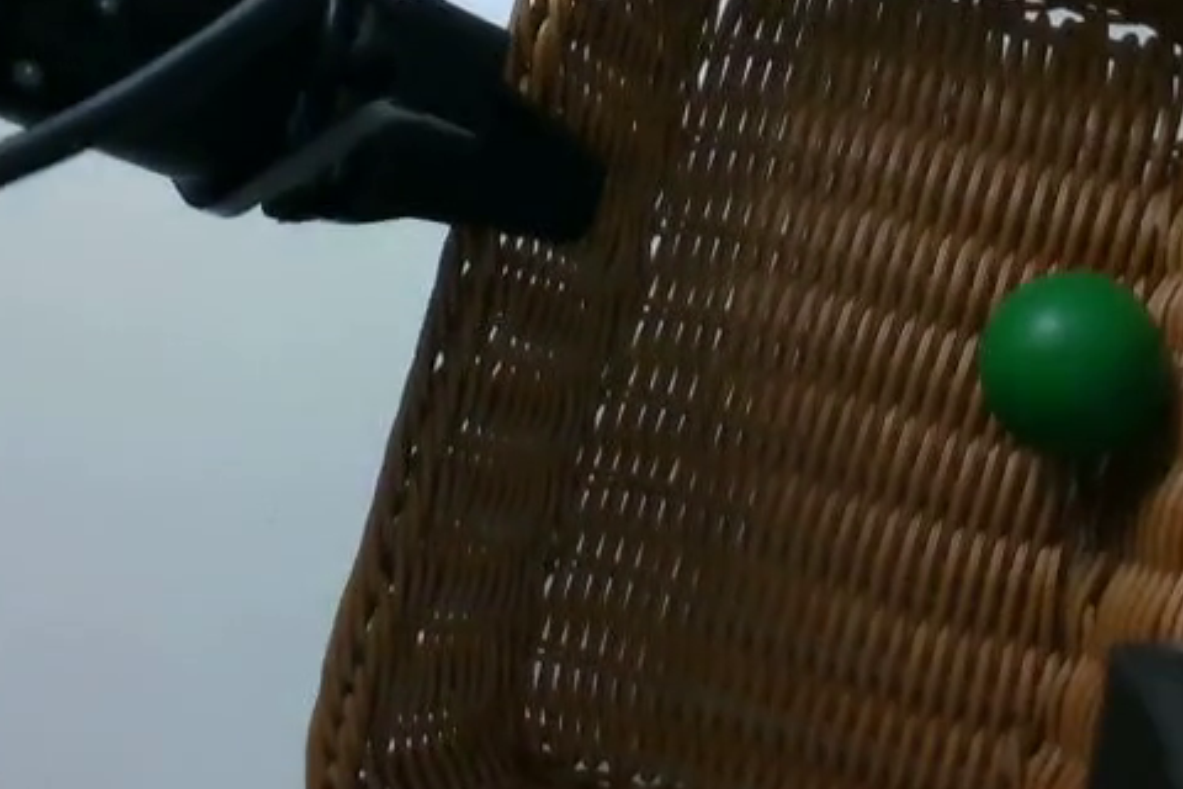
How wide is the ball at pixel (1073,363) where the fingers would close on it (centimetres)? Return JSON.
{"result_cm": 4.6}

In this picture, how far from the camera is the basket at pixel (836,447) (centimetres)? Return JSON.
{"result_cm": 42.4}

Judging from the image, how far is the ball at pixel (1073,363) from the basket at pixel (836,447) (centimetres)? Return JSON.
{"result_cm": 7.8}

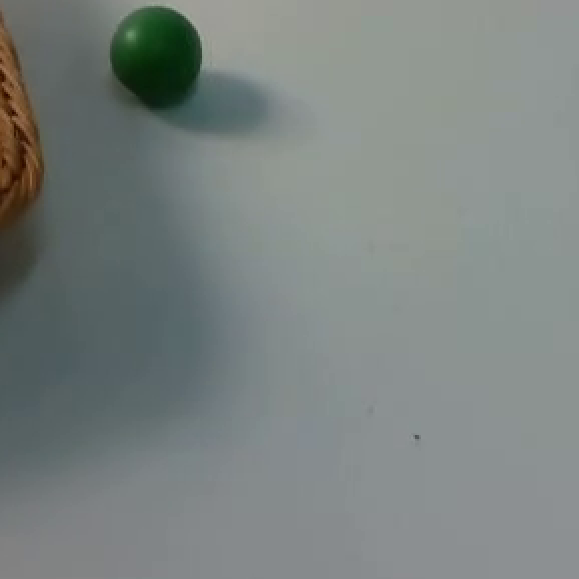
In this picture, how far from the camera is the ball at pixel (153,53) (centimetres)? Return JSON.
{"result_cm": 56.1}

